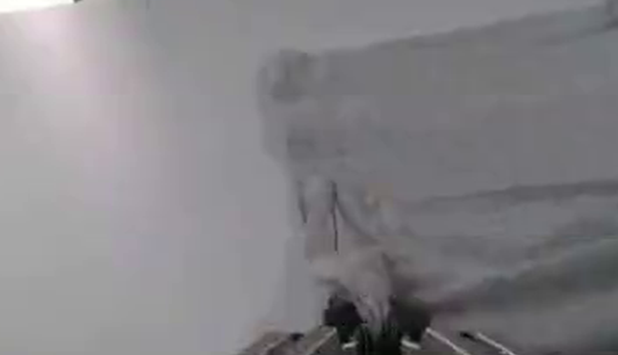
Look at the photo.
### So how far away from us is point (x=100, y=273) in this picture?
31.1 centimetres

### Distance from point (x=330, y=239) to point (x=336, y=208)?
2.4 centimetres

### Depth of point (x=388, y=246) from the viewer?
27.4 centimetres

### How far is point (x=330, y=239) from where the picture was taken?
28.3 centimetres

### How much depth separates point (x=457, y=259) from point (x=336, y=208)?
4.0 centimetres

